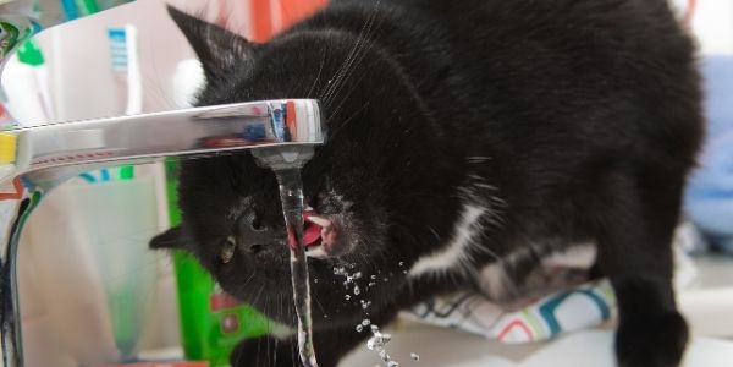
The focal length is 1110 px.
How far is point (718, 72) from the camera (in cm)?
82.7
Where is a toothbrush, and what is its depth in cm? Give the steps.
Pixel: (133, 76)
Edge pixels: (126, 25), (130, 177)
Apparent span = sqrt((130 - 126)**2 + (177 - 25)**2) = 152 px
Actual span ~ 9.5 cm
Depth = focal length * actual span / apparent span = 1110 * 9.5 / 152 = 69.4 cm
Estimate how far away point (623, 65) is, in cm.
62.4
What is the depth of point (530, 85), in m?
0.609
